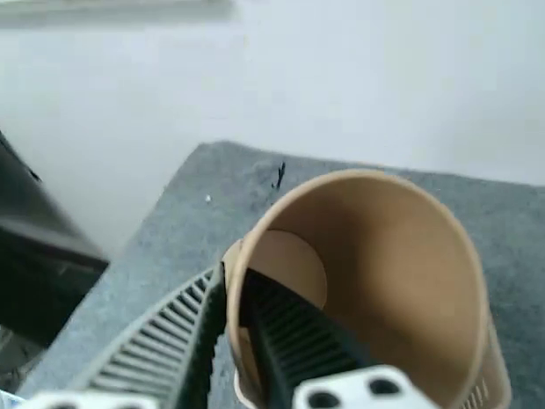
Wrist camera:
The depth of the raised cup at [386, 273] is 151 mm.
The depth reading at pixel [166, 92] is 621 mm.
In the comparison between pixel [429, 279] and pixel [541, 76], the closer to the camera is pixel [429, 279].
